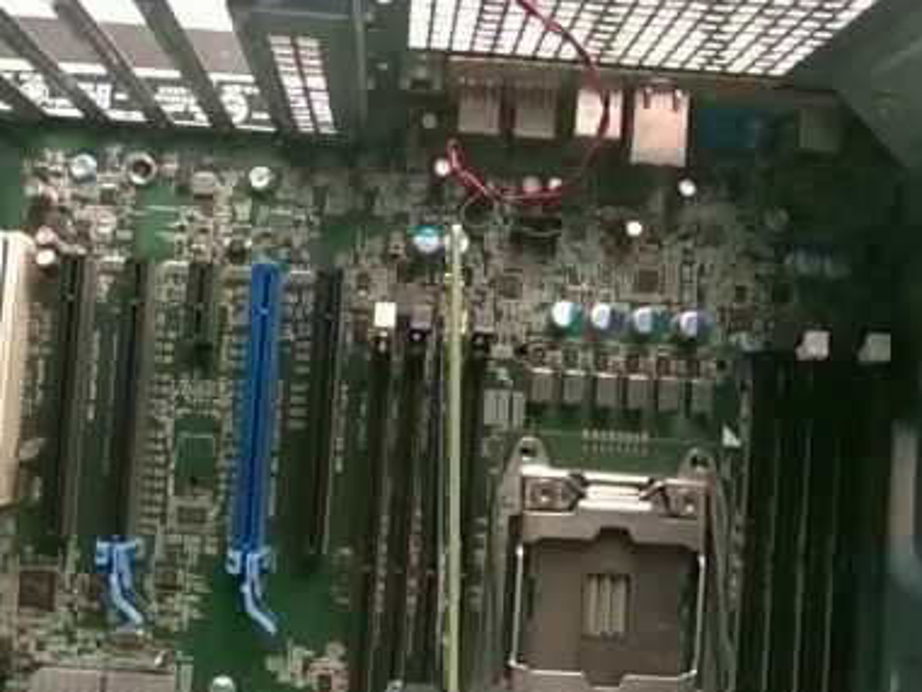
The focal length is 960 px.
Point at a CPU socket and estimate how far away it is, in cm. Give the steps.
Location: (613, 589)
Opposite edges: (503, 598), (719, 606)
Size in the image = sqrt((719 - 503)**2 + (606 - 598)**2) = 216 px
True size ~ 7.0 cm
Distance = focal length * true size / size in the image = 960 * 7.0 / 216 = 31.1 cm
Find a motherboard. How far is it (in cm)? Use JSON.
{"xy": [216, 521], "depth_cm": 30.7}
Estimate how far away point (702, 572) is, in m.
0.304
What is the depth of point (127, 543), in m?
0.296
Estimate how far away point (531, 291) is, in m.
0.313
